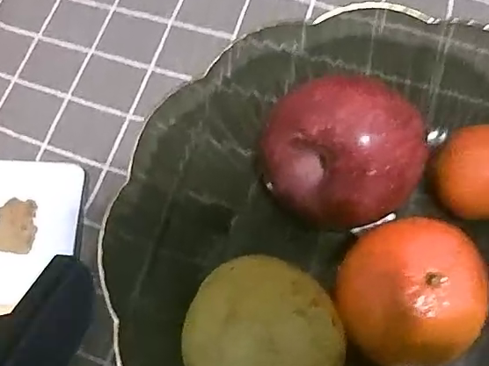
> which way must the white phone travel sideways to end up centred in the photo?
Right
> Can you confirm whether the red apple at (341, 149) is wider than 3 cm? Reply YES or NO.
YES
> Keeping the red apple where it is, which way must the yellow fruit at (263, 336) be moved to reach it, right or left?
Right
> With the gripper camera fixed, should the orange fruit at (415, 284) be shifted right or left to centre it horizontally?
Left
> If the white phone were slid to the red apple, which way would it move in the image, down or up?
Up
